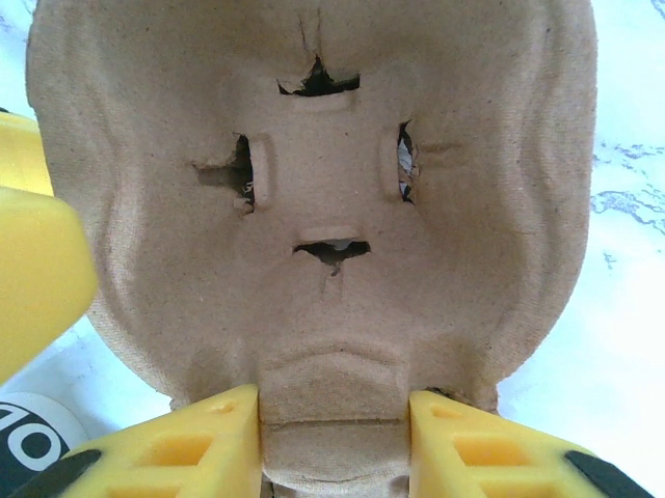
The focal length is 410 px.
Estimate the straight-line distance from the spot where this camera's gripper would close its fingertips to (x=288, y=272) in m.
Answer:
0.04

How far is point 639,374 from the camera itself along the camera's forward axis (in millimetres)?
147

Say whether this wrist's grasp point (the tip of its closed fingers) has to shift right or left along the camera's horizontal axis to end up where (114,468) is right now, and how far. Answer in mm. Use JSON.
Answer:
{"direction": "left", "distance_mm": 33}

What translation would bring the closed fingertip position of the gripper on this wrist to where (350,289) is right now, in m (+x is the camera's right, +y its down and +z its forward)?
(0.004, -0.027, 0.007)

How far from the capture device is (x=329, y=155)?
119 millimetres

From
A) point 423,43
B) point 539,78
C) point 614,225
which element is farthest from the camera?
point 614,225

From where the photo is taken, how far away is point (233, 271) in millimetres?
107

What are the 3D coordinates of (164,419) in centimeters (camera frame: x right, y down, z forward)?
(-3.1, 3.1, 7.5)

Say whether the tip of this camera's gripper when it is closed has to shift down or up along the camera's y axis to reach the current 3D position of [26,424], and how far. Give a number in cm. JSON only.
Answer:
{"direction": "down", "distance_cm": 3.2}

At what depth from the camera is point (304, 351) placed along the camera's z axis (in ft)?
0.28

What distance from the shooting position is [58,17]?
75mm

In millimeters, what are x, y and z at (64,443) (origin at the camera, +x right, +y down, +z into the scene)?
(-110, 79, 167)

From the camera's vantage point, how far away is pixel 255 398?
85 mm

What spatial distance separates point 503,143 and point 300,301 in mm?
56

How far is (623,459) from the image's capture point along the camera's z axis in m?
0.15

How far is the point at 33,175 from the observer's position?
0.301ft

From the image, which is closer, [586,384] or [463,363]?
[463,363]

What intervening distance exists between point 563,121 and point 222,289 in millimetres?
82

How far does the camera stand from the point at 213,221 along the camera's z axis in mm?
105

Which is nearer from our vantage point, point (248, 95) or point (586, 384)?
point (248, 95)

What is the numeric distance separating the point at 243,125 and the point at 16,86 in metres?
0.11

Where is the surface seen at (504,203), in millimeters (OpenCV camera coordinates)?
(34, -10, 82)

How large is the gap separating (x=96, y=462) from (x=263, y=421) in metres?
0.03

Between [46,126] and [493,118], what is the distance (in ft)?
0.28

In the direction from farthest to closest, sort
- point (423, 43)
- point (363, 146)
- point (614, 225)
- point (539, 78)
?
point (614, 225)
point (363, 146)
point (423, 43)
point (539, 78)

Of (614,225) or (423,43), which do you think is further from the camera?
(614,225)

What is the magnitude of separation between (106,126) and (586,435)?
0.605ft
